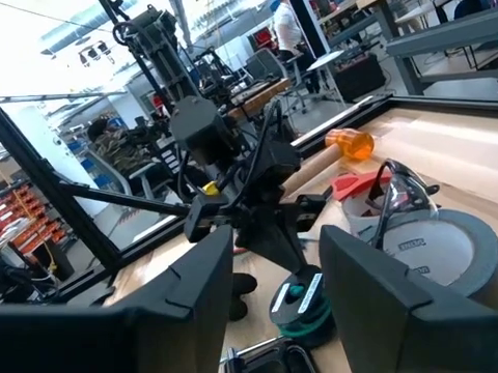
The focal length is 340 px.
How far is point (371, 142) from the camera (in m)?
0.585
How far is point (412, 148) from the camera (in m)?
0.533
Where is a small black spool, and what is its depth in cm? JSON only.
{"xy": [301, 311], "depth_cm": 30.1}
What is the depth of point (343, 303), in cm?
8.8
